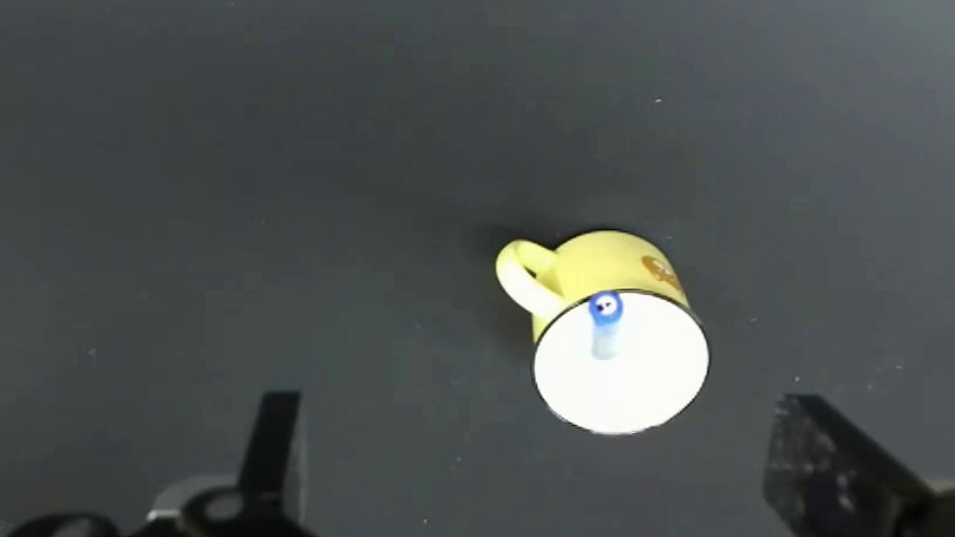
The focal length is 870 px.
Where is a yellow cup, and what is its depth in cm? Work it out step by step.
Location: (614, 393)
Endpoints: (577, 237), (644, 429)
Size in the image = sqrt((644 - 577)**2 + (429 - 237)**2) = 203 px
Physical size ~ 11.8 cm
Depth = focal length * physical size / size in the image = 870 * 11.8 / 203 = 50.6 cm
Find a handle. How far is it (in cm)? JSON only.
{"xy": [524, 257], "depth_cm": 51.0}
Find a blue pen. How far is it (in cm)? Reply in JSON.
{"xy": [603, 302], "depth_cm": 43.2}
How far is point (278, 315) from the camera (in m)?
0.579
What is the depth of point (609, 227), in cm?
52.0
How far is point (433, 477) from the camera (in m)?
0.644
